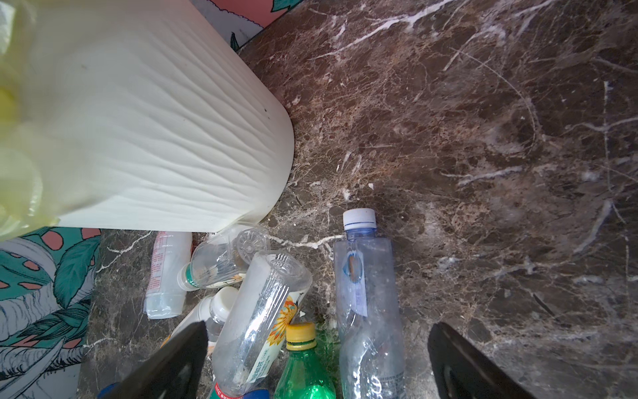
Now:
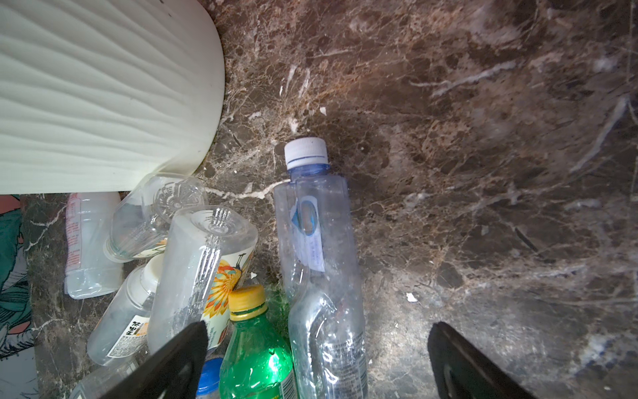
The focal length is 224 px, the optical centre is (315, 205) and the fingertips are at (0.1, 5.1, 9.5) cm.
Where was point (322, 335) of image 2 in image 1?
[371, 367]
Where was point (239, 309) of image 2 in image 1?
[296, 340]
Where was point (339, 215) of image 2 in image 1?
[381, 269]
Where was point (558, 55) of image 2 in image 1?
[554, 165]
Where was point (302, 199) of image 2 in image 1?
[351, 253]
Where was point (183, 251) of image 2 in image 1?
[259, 285]
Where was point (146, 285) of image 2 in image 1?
[214, 311]
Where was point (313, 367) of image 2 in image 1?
[362, 397]
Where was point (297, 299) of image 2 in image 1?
[351, 334]
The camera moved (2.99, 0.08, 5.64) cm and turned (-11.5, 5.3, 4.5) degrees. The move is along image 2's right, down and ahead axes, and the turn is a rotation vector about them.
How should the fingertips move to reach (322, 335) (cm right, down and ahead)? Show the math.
Same point in image 1: (371, 367)
Lens distortion: small, but non-square pixels can throw off triangulation
Estimated depth ~ 14.3 cm
Right of the camera ~ 0.4 cm
Down from the camera ~ 7.8 cm
From the fingertips = (right, down, depth) - fingertips = (0.4, 7.8, 14.3) - (0.1, 5.1, 9.5) = (0.3, 2.7, 4.8) cm
Is that point where the fingertips would close? no
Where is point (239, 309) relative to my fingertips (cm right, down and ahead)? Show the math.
Same point in image 1: (296, 340)
Lens distortion: small
With the camera's turn undone = (296, 340) rotated by (11.5, -5.3, -4.5) degrees = (286, 287)
Parallax in x = 286 - 239 = 47 px
Pixels from centre = 286 - 315 = -29 px
Depth = (focal length * move right - pixels from centre * move ahead) / parallax = (224 * 2.99 - (-29) * 5.64) / 47 = (669.76 - (-163.56)) / 47 = 833.32 / 47 = 17.7 cm
Right of the camera ~ -6.0 cm
Down from the camera ~ 7.7 cm
From the fingertips = (right, down, depth) - fingertips = (-6.0, 7.7, 17.7) - (0.1, 5.1, 9.5) = (-6.1, 2.6, 8.2) cm
Is that point where the fingertips would close? no
